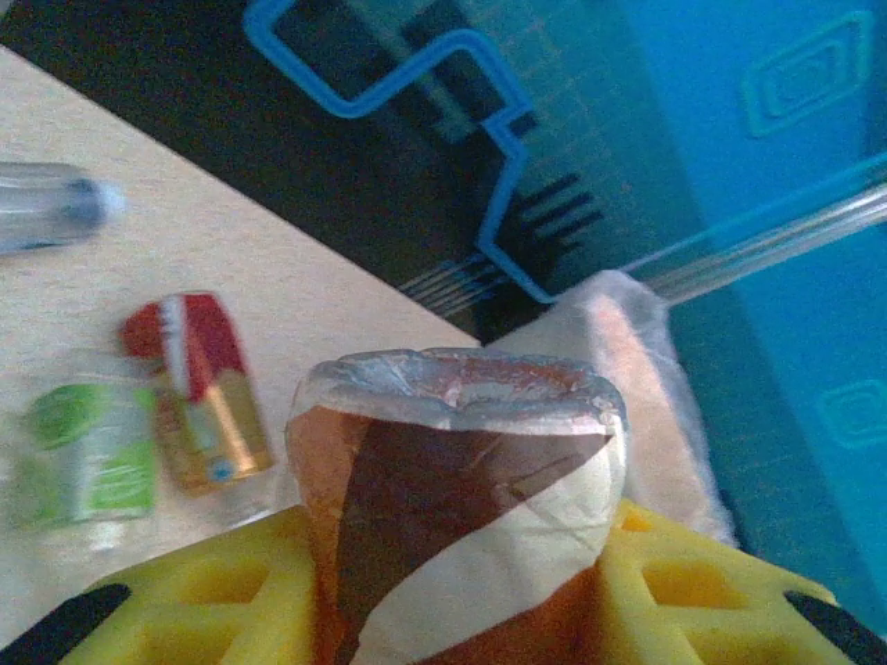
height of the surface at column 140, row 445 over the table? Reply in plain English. Its height is 2.2 in.
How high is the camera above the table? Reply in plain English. It's 14.6 in up.
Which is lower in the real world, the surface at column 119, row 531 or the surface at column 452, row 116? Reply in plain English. It's the surface at column 119, row 531.
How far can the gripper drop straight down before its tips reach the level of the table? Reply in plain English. I'd estimate 12.5 in.
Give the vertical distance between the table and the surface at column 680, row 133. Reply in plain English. It's 16.2 in up.
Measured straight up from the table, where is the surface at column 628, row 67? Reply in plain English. Its height is 15.3 in.
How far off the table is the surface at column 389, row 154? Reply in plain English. It's 5.9 in up.
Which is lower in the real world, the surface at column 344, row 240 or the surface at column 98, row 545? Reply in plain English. The surface at column 344, row 240 is lower.
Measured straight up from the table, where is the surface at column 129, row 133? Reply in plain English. Its height is 0.0 in.
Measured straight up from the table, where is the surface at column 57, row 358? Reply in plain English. It's 0.0 in up.
